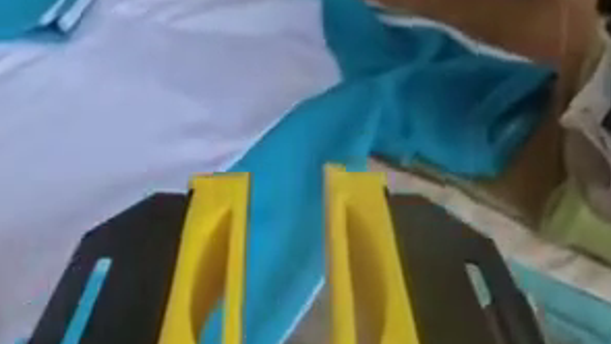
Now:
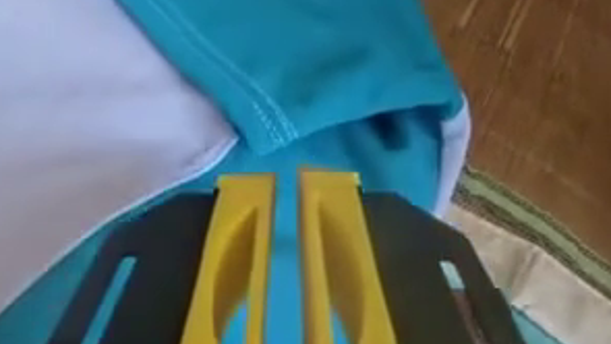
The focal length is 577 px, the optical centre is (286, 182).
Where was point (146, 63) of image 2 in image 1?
[200, 113]
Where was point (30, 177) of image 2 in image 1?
[141, 176]
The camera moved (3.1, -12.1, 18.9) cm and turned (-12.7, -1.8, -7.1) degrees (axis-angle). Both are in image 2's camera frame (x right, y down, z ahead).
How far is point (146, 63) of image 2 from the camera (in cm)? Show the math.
Same point in image 1: (200, 113)
Lens distortion: small
Corrected for the turn = (200, 113) rotated by (12.7, 1.8, 7.1) degrees = (232, -31)
Disparity in y = -31 − 63 = -94 px
Pixels from centre = -31 − 182 = -213 px
Depth = (focal length × move down − pixels from centre × move ahead) ÷ disparity = (577 × (-12.1) − (-213) × 18.9) ÷ (-94) = (-6981.7 − (-4025.7)) ÷ (-94) = -2956 ÷ (-94) = 31.4 cm
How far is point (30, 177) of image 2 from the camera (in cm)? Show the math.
Same point in image 1: (141, 176)
Lens distortion: too large to triangulate
Depth by eye ≈ 27.5 cm
